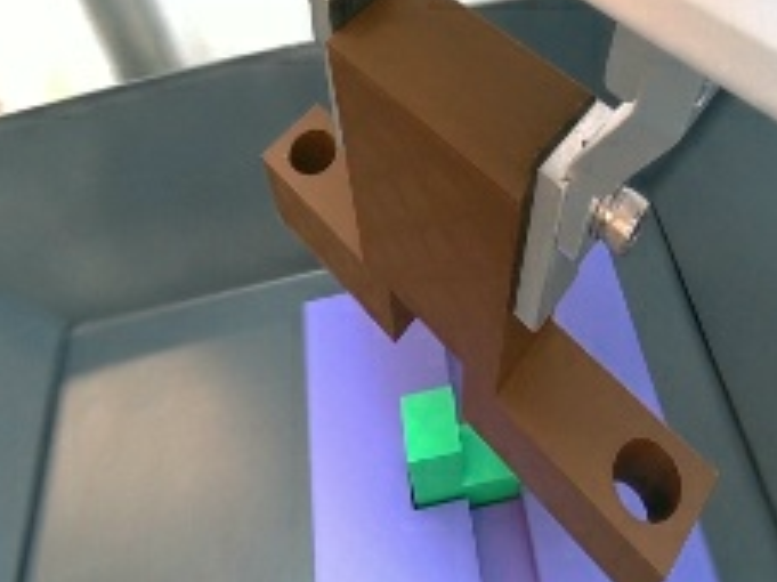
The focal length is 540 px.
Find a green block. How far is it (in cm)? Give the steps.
Pixel: (436, 463)
Edges: (405, 451), (459, 443)
Size in the image = √((459 − 405)² + (451 − 443)²) = 55 px
Physical size ≈ 3.0 cm
Depth = focal length × physical size / size in the image = 540 × 3.0 / 55 = 29.5 cm
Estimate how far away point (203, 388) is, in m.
0.44
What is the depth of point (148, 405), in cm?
43.7
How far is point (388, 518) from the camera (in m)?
0.33
